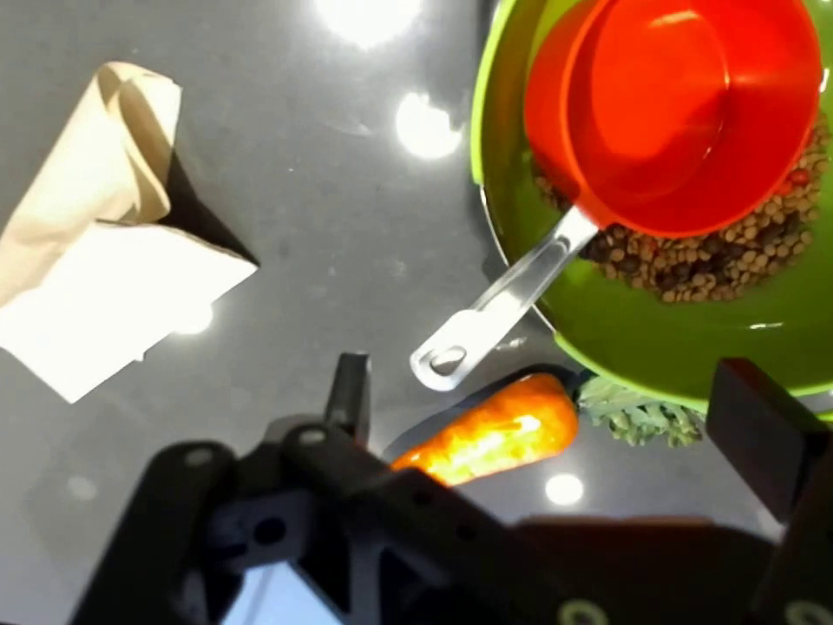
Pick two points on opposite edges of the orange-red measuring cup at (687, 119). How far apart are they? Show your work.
Real size ≈ 9.7 cm
Edge pixels: (525, 119), (814, 119)
Size in the image = 814 − 525 = 289 px
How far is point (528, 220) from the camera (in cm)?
25.4
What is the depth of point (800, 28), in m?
0.212
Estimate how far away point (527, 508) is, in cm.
38.6
